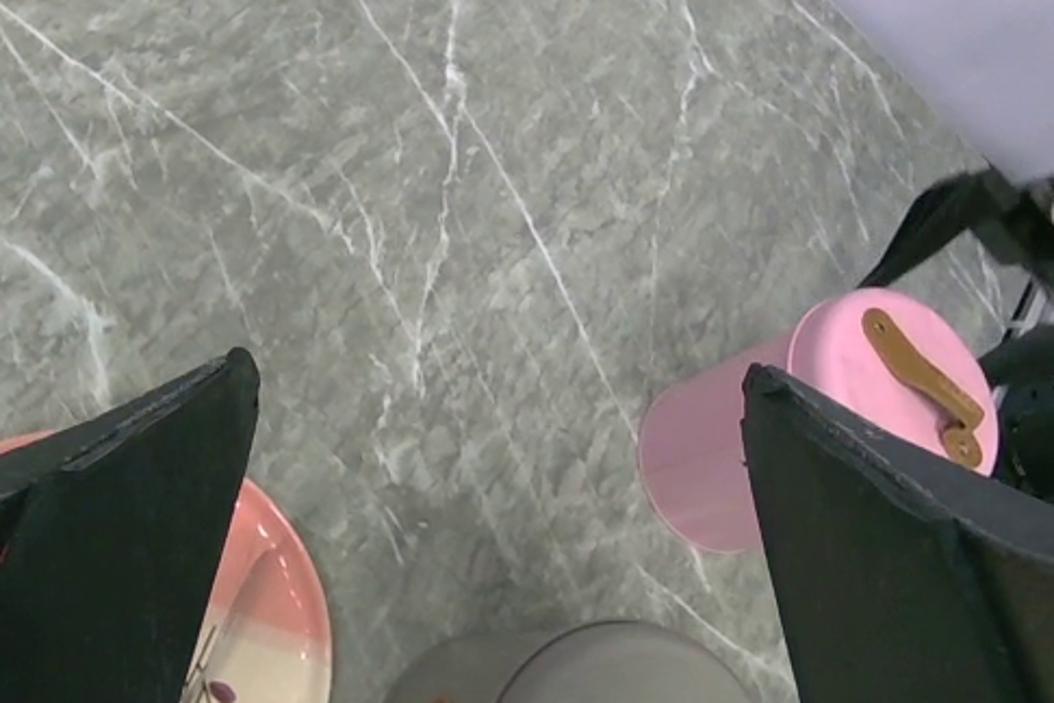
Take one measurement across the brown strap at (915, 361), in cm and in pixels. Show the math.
True span ≈ 7.8 cm
Endpoints: (879, 309), (981, 455)
Apparent span = √((981 - 879)² + (455 - 309)²) = 178 px
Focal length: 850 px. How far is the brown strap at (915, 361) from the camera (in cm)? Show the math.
Depth = focal length · true span / apparent span = 850 · 7.8 / 178 = 37.2 cm
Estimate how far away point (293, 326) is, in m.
0.449
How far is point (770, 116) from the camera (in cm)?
66.6
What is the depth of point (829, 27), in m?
0.744
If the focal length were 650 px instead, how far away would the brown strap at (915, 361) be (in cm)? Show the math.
Depth = focal length · true span / apparent span = 650 · 7.8 / 178 = 28.5 cm
